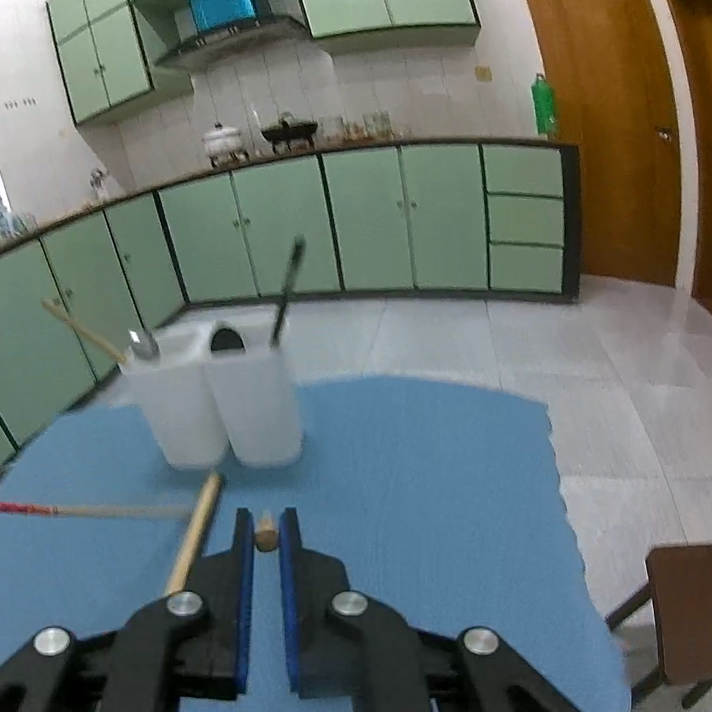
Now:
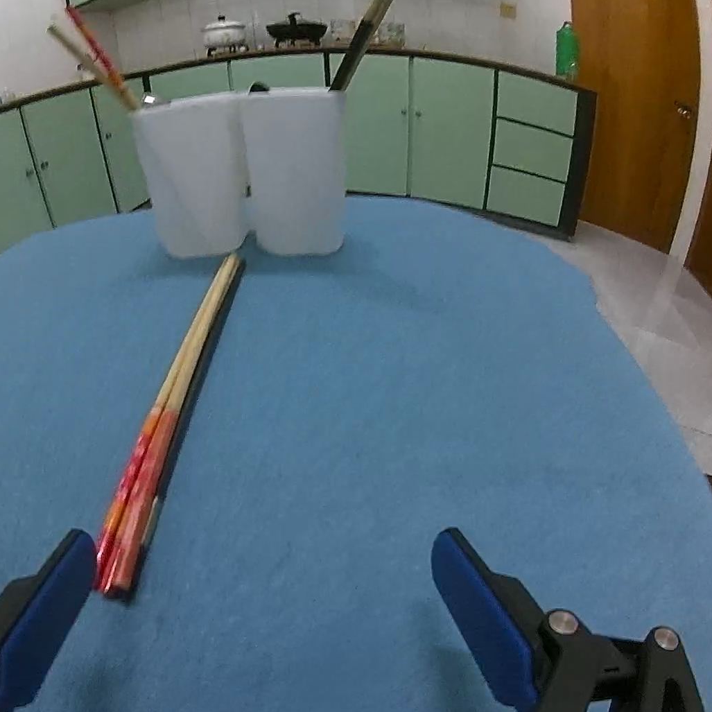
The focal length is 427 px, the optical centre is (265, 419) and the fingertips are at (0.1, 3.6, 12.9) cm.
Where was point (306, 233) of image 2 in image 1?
[269, 450]
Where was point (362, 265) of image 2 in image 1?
[316, 472]
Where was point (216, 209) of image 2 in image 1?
[199, 436]
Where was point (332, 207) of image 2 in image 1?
[285, 428]
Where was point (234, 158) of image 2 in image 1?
[207, 401]
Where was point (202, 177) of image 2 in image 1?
[184, 417]
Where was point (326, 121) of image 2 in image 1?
[266, 376]
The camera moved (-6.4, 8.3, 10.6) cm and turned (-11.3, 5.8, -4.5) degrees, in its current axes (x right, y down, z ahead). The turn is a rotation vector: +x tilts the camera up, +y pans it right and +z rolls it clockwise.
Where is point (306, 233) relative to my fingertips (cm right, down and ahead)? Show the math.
Same point in image 1: (269, 450)
Lens distortion: too large to triangulate
Depth ≈ 28.2 cm
Right of the camera ≈ 2.9 cm
Down from the camera ≈ -13.2 cm
From the fingertips = (right, down, depth) - fingertips = (2.9, -13.2, 28.2) - (0.1, 3.6, 12.9) = (2.8, -16.8, 15.3) cm
Would the fingertips close on that exact spot? no
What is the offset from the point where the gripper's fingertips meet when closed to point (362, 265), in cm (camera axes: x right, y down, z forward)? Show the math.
Same point in image 1: (316, 472)
Lens distortion: too large to triangulate
Depth ≈ 27.9 cm
Right of the camera ≈ 6.8 cm
Down from the camera ≈ -10.8 cm
From the fingertips = (right, down, depth) - fingertips = (6.8, -10.8, 27.9) - (0.1, 3.6, 12.9) = (6.7, -14.4, 15.0) cm
Would the fingertips close on that exact spot? no
